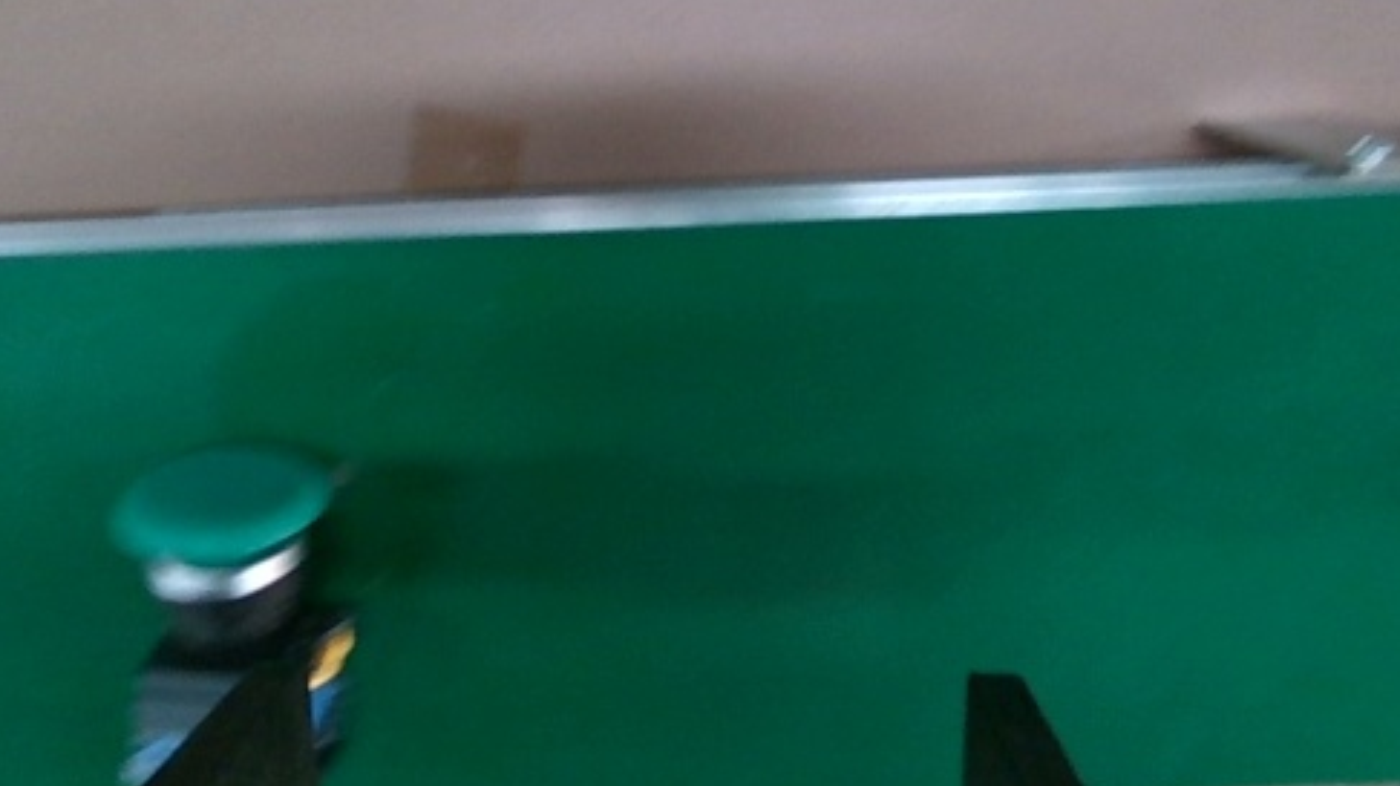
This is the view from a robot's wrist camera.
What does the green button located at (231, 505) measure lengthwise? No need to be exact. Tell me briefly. 41mm end to end.
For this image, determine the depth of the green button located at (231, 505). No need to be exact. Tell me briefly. Maybe 227mm.
